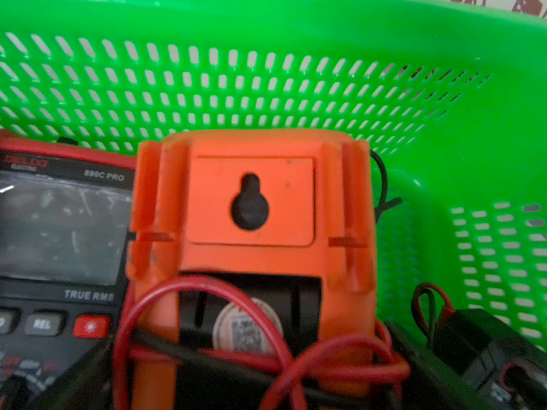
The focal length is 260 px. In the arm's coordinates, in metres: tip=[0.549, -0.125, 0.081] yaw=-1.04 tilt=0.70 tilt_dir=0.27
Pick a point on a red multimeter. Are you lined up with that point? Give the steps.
Red multimeter: pixel (27, 226)
Going straight down, the gripper lands at: (258, 334)
Error right in the image ≈ -0.088 m
Error up in the image ≈ 0.038 m
Image right, in the arm's axes = (cos(yaw), sin(yaw)) = (cos(-1.04), sin(-1.04)) = (0.506, -0.862)
Image up, in the arm's axes = (-sin(yaw), cos(yaw)) = (0.862, 0.506)
Move = error right · image right + error up · image up = -0.088 · (0.506, -0.862) + 0.038 · (0.862, 0.506) = (-0.012, 0.095) m
Target = tip + move = (0.549, -0.125) + (-0.012, 0.095) = (0.537, -0.030) m
Distance to move = √((-0.012)² + 0.095²) = 0.096 m
Lined up (within 0.02 m)? 0.096 ≥ 0.02, so no
